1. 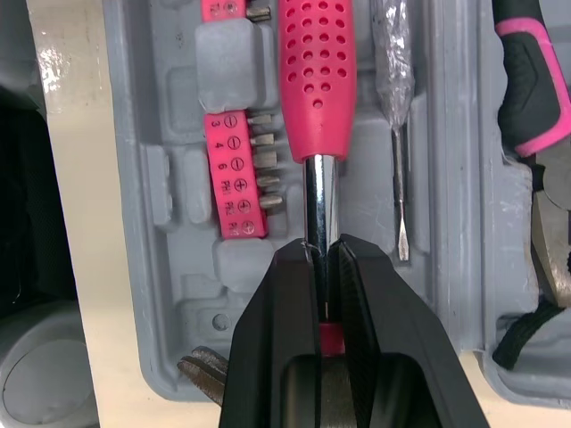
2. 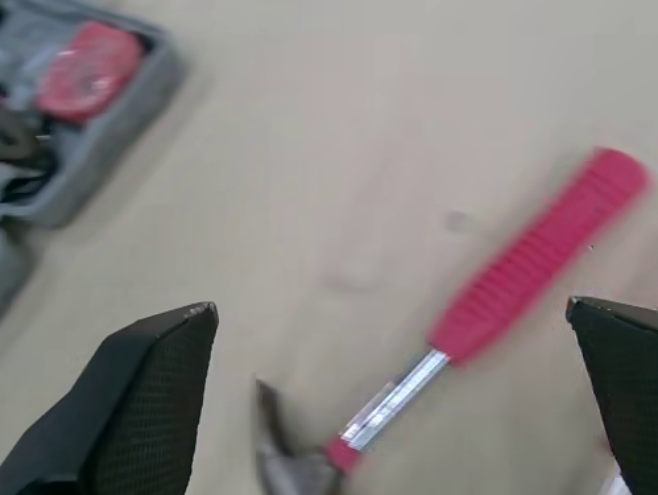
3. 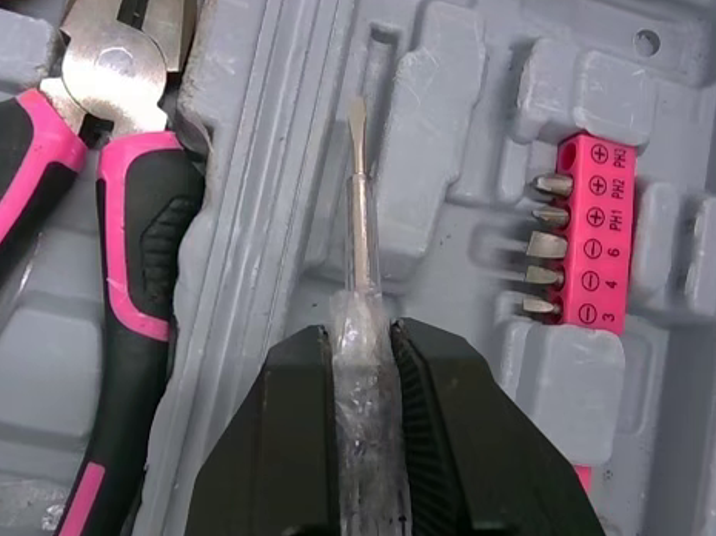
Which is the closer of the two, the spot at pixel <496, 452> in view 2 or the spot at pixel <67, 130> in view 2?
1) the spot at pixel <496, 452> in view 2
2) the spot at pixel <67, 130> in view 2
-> 1) the spot at pixel <496, 452> in view 2
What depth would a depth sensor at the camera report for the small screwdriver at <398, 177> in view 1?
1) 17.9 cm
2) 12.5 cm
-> 2) 12.5 cm
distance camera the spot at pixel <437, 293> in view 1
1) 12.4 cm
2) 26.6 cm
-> 1) 12.4 cm
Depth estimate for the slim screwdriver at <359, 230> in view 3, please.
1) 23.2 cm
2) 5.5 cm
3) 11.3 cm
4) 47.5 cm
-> 3) 11.3 cm
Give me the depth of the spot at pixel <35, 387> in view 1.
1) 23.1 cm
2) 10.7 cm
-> 1) 23.1 cm
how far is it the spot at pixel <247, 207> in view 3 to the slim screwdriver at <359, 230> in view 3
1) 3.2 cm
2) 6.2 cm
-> 1) 3.2 cm
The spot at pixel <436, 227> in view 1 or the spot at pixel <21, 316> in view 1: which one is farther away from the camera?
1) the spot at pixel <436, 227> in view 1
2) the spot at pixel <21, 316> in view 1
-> 2) the spot at pixel <21, 316> in view 1
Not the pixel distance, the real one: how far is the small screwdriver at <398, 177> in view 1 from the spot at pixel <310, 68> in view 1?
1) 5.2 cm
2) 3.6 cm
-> 1) 5.2 cm
